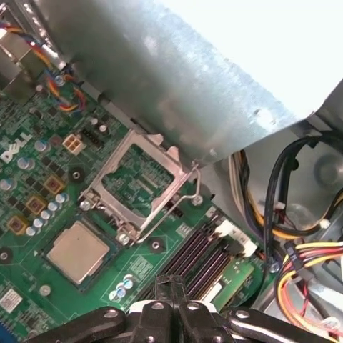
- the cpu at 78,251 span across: 3.5cm
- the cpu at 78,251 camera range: 19.3cm
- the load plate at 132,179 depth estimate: 20.6cm
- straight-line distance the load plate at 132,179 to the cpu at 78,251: 6.2cm
